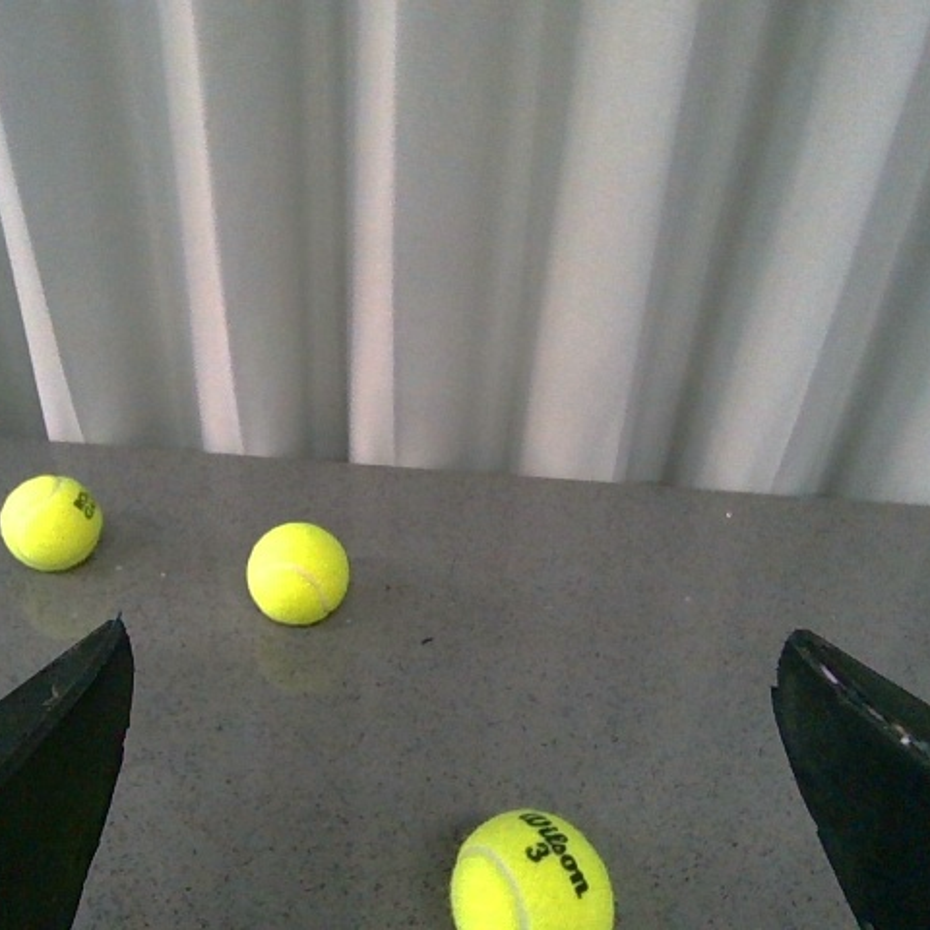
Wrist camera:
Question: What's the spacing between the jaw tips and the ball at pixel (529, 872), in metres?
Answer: 0.25

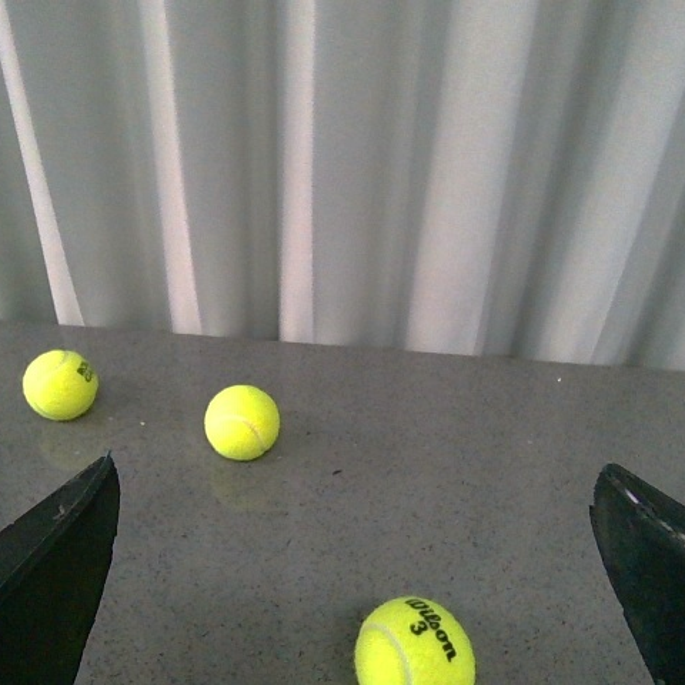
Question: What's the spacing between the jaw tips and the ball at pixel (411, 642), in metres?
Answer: 0.25

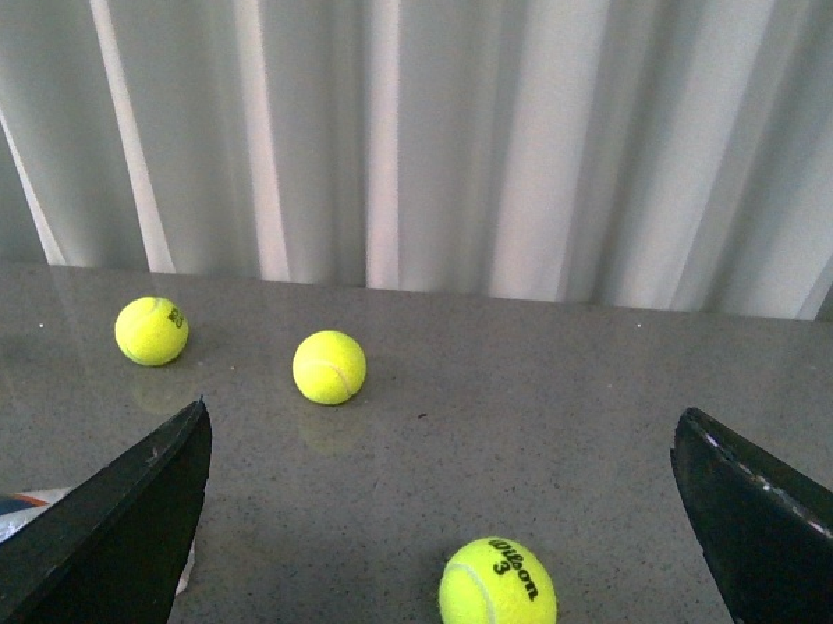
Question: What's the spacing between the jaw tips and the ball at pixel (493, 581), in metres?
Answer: 0.25

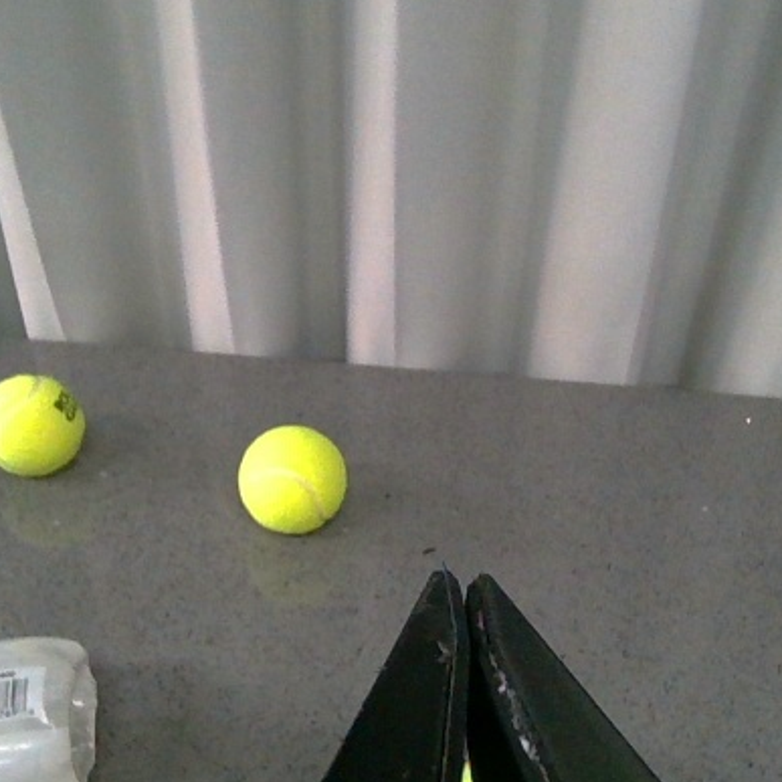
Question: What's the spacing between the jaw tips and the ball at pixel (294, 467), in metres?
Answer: 0.39

